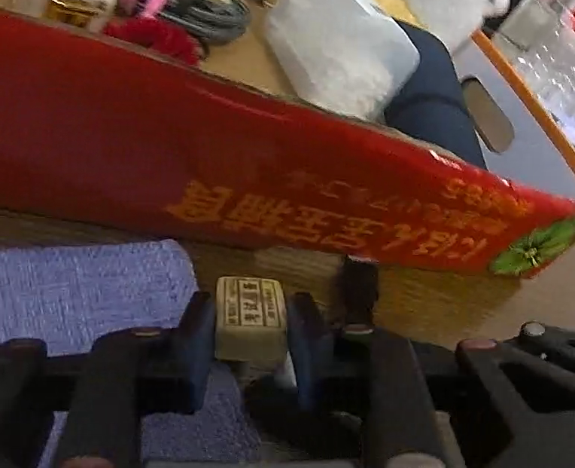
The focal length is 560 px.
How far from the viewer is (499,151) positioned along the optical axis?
1.115 feet

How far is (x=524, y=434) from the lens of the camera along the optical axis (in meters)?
0.068

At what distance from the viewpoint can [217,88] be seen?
141mm

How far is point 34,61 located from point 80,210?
2.35 inches

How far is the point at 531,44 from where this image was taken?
1.769 ft

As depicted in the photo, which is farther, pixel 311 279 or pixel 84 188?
pixel 311 279

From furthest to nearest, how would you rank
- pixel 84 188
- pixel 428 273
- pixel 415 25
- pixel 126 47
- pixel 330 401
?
pixel 415 25 > pixel 428 273 > pixel 84 188 > pixel 126 47 > pixel 330 401

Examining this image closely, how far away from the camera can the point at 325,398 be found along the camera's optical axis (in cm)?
10.0

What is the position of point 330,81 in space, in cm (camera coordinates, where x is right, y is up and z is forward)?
(2.2, 7.5, 27.2)

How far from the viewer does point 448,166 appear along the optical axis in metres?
0.193

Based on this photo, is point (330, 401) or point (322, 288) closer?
point (330, 401)

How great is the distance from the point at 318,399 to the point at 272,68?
0.240 metres

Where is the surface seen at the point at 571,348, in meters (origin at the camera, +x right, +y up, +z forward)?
(0.090, -0.038, 0.160)

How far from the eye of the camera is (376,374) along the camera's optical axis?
91 mm

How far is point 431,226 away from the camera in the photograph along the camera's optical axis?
222mm

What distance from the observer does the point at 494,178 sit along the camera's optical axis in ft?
0.683

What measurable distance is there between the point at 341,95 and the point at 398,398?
0.218 m

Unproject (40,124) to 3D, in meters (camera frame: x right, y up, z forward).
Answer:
(-0.064, 0.027, 0.133)

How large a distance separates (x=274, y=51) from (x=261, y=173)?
16.0 cm

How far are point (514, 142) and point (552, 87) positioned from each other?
33.5 cm

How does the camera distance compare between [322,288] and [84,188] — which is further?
[322,288]

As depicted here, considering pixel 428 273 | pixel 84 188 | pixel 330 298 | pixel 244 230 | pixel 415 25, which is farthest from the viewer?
pixel 415 25

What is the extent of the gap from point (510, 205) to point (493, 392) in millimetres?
156
